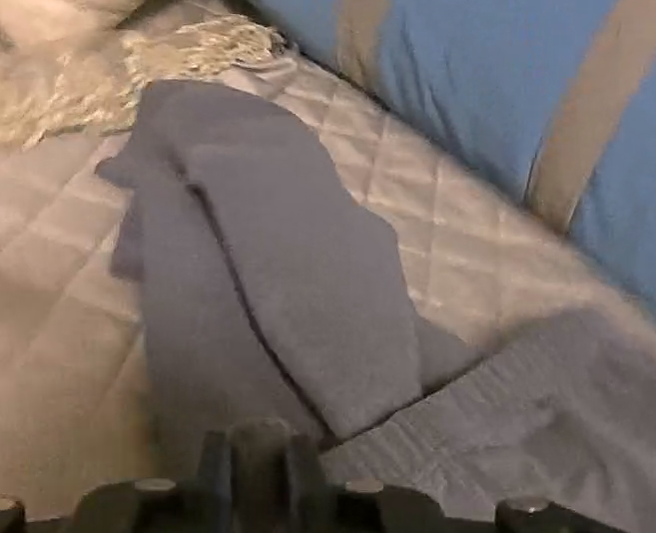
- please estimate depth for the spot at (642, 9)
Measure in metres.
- 0.40 m
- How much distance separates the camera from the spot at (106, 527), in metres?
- 0.08 m
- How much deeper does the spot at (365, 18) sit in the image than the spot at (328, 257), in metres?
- 0.20 m
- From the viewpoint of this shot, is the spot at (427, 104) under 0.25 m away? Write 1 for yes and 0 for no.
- 0
